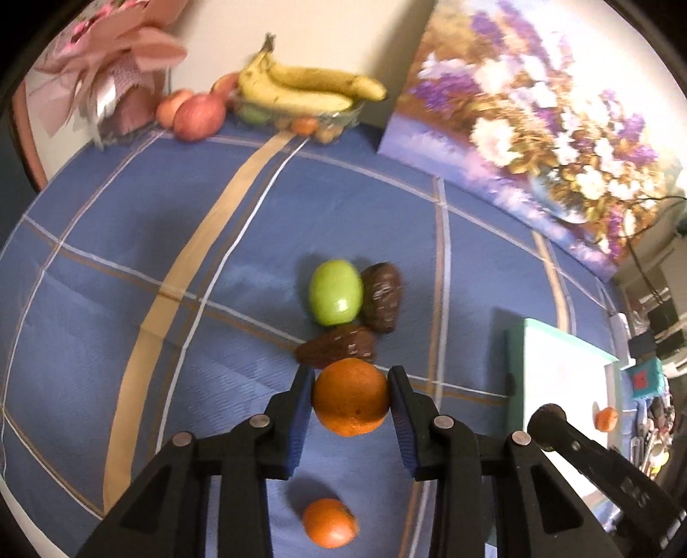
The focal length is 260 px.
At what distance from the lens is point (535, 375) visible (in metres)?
0.230

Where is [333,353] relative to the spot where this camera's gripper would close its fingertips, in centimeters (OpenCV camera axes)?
(-0.9, 0.0, 4.3)

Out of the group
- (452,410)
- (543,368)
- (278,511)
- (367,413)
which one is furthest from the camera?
(543,368)

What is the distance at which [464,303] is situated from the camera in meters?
0.247

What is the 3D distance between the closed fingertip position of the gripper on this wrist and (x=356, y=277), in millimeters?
84

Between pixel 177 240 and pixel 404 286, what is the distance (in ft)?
0.710

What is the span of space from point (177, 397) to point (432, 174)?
40.6cm

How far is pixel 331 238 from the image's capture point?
0.794ft

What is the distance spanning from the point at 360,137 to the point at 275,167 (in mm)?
163

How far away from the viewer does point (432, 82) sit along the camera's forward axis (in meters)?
0.243

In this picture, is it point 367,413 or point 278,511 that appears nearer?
point 367,413

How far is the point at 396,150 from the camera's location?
1.075ft

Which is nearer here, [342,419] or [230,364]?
[342,419]

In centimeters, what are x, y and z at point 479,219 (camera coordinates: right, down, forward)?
(18.5, -11.5, 32.3)

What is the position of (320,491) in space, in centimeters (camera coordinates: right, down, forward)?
(-1.9, 13.0, 14.7)

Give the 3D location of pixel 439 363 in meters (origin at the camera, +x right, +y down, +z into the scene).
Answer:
(0.078, 0.053, 0.212)

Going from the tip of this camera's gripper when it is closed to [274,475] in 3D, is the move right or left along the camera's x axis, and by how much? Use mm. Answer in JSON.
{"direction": "left", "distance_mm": 21}

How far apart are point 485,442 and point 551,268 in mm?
398

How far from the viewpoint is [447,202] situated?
319mm

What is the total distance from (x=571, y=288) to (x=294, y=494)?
478 mm

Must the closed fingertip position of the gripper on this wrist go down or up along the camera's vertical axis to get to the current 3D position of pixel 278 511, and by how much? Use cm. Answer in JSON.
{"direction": "down", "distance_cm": 10.7}

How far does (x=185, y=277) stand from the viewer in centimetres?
19.0

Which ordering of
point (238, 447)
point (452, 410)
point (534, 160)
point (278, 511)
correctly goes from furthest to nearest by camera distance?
point (534, 160)
point (452, 410)
point (278, 511)
point (238, 447)

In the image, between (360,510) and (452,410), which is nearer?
(360,510)

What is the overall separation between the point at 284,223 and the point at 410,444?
0.721 ft

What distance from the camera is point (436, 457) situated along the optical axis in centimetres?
6.2

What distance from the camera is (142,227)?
7.83 inches
